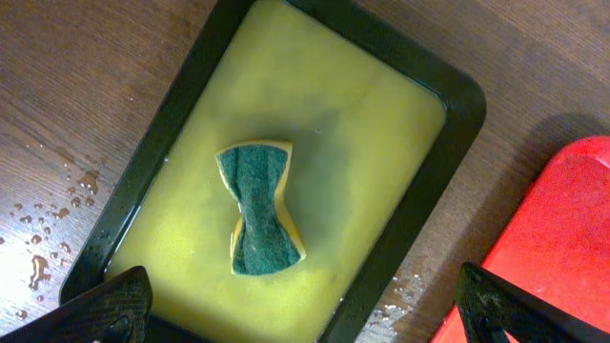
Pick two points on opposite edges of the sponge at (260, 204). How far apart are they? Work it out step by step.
Actual size ≈ 9.2 cm
Edge pixels: (253, 142), (268, 274)
Size in the image = sqrt((268 - 253)^2 + (274 - 142)^2) = 133 px
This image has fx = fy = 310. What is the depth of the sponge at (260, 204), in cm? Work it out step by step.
Depth = focal length * actual size / size in the image = 310 * 9.2 / 133 = 21.4 cm
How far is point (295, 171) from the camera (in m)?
0.24
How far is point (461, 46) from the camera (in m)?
0.24
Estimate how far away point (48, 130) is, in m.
0.23
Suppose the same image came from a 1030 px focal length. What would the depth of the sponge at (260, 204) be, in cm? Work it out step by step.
Depth = focal length * actual size / size in the image = 1030 * 9.2 / 133 = 71.2 cm
